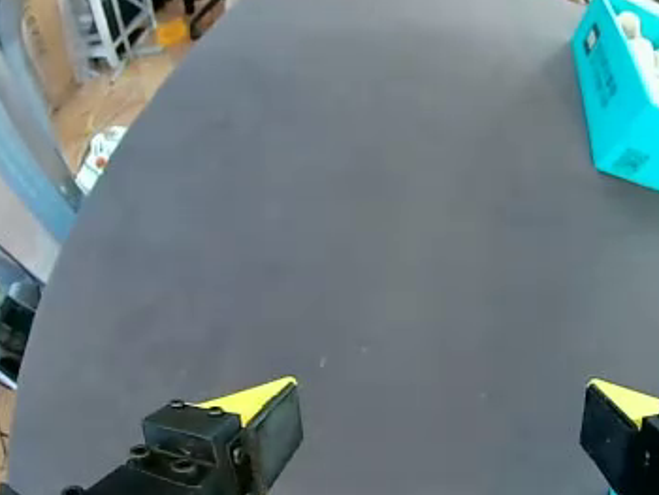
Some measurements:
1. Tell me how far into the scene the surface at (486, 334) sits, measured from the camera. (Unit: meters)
about 0.351 m
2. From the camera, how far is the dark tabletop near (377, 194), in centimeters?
about 42.8 cm
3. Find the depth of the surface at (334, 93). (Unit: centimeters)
about 50.7 cm
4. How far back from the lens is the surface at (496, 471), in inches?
about 11.4 in
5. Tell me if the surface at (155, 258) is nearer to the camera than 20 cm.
nope
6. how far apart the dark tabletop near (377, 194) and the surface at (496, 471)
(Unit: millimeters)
about 306 mm
